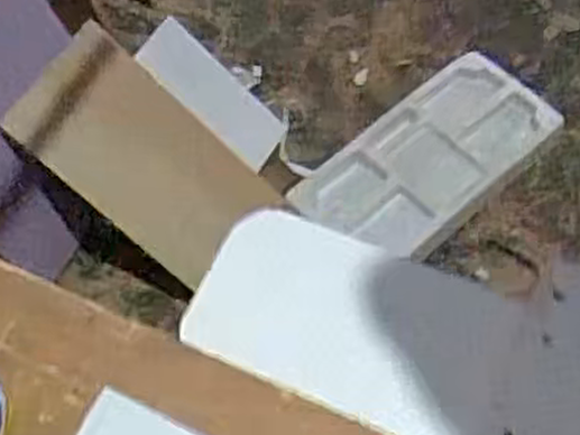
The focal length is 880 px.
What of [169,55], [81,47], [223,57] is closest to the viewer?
[81,47]

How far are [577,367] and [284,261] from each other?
201 mm

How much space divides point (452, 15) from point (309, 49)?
30.7 centimetres

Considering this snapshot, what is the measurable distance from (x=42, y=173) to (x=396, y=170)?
1.868 ft

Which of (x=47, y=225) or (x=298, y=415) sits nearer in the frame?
(x=298, y=415)

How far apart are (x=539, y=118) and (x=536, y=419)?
105.7 centimetres

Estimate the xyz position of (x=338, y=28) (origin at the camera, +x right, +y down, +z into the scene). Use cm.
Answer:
(9.8, -38.4, 176.9)

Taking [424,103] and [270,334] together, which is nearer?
[270,334]

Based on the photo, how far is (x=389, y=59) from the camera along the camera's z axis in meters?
1.693

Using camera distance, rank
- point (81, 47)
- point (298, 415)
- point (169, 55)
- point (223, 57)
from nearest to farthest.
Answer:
point (298, 415) < point (81, 47) < point (169, 55) < point (223, 57)

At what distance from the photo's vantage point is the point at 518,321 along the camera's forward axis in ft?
1.892

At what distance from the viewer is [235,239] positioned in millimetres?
621

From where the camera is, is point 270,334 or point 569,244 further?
point 569,244

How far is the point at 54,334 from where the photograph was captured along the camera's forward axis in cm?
60.3

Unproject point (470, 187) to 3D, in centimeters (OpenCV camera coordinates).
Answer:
(30.0, -5.0, 146.6)

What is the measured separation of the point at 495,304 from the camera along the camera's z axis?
1.927 ft

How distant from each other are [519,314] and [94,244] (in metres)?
0.954

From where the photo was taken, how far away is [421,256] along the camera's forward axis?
1440 mm

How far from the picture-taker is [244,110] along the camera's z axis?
5.191 feet

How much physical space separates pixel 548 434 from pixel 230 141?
43.13 inches

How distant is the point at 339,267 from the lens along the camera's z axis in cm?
61.0

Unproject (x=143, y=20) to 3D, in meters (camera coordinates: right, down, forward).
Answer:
(-0.307, -0.412, 1.814)

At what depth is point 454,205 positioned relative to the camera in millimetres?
1460
